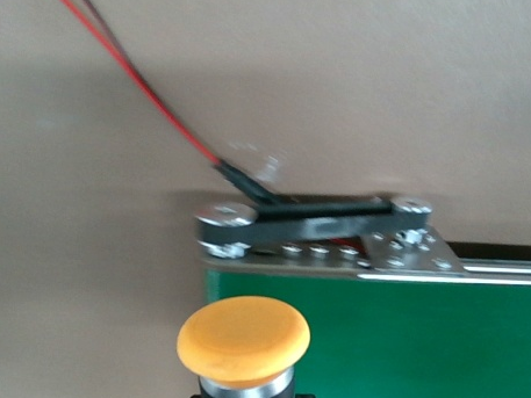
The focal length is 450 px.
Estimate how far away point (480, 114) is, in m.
0.256
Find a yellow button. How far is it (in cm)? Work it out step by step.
Location: (239, 339)
Endpoints: (178, 353), (308, 330)
Size in the image = √((308 - 178)² + (353 - 330)²) = 132 px
Real size ≈ 3.9 cm
Depth = focal length · real size / size in the image = 450 · 3.9 / 132 = 13.3 cm
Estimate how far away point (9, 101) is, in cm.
25.4
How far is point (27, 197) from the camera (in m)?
0.279
